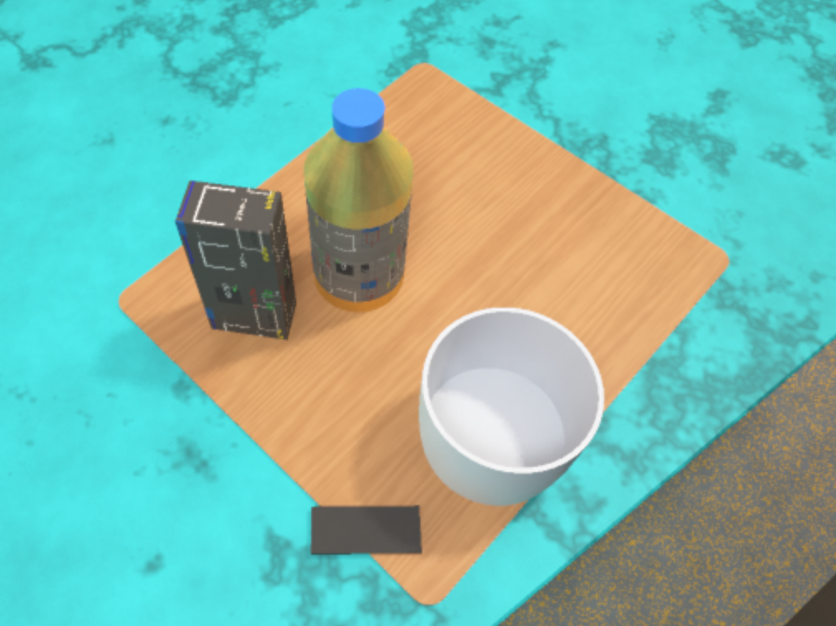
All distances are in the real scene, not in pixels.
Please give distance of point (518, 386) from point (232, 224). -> approximately 22.6 centimetres
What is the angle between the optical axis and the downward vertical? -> approximately 30°
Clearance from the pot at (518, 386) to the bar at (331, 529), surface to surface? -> approximately 2.2 centimetres
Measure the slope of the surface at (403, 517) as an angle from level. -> approximately 0°
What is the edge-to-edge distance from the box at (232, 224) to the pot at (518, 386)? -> approximately 10.5 centimetres
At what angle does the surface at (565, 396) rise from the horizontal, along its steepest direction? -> approximately 85°
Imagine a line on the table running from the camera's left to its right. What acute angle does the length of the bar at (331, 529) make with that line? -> approximately 3°
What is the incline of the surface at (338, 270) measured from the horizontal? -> approximately 90°
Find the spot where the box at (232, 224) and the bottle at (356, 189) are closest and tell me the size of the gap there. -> approximately 1.9 centimetres
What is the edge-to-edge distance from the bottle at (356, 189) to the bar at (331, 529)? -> approximately 14.3 centimetres
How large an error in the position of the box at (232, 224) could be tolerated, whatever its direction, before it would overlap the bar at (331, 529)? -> approximately 12.2 centimetres
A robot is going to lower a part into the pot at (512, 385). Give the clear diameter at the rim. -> approximately 9.9 centimetres
